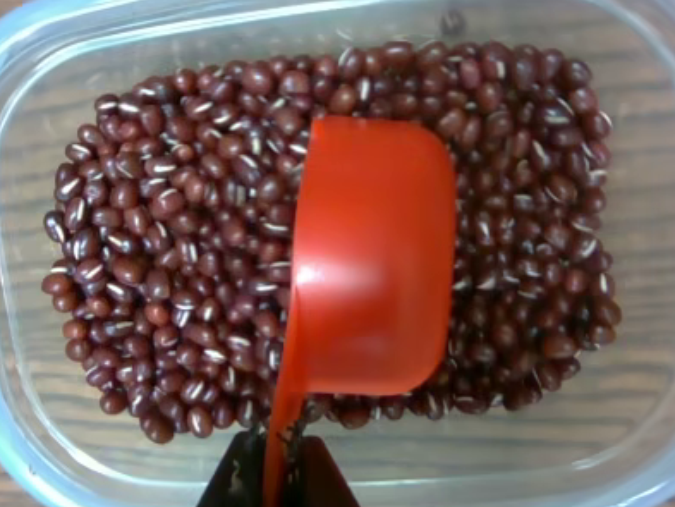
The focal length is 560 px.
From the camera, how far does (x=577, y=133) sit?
0.136 meters

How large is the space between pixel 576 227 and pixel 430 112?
4.5 centimetres

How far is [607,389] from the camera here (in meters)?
0.184

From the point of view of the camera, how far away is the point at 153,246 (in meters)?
0.135

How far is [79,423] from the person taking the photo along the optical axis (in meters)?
0.191

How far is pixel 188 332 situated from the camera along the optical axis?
0.444 ft

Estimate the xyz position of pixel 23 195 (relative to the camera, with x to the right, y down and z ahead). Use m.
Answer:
(-0.106, -0.020, 0.179)

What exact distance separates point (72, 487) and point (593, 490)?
0.177 m

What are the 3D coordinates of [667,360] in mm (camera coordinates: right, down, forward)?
(103, 33, 182)

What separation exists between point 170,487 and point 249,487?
0.141 metres

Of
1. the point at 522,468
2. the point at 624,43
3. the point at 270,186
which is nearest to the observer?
the point at 270,186

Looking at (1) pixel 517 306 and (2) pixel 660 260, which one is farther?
(2) pixel 660 260

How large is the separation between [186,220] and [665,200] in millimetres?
141

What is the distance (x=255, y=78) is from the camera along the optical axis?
5.25 inches

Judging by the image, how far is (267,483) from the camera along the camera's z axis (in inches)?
2.88

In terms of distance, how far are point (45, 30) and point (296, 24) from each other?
7.8 cm

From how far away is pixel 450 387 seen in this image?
0.143 meters

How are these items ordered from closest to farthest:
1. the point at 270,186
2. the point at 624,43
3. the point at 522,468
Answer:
1. the point at 270,186
2. the point at 624,43
3. the point at 522,468

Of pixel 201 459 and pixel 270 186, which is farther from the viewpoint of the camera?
pixel 201 459

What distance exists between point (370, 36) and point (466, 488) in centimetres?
15.0

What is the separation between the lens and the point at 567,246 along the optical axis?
0.138 metres

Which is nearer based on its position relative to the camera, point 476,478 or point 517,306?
point 517,306

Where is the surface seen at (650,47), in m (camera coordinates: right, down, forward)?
(0.090, -0.060, 0.169)
